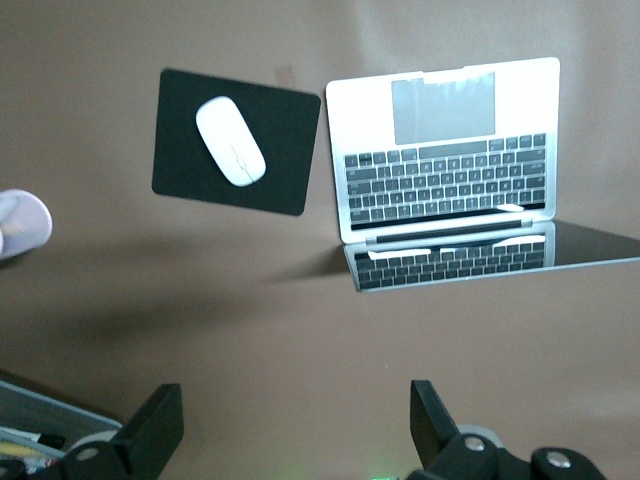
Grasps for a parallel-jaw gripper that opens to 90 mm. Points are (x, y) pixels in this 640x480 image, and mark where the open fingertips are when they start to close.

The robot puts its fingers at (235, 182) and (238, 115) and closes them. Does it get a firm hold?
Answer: No

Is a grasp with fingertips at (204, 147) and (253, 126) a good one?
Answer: Yes

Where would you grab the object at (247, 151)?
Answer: [[207, 156], [258, 129]]

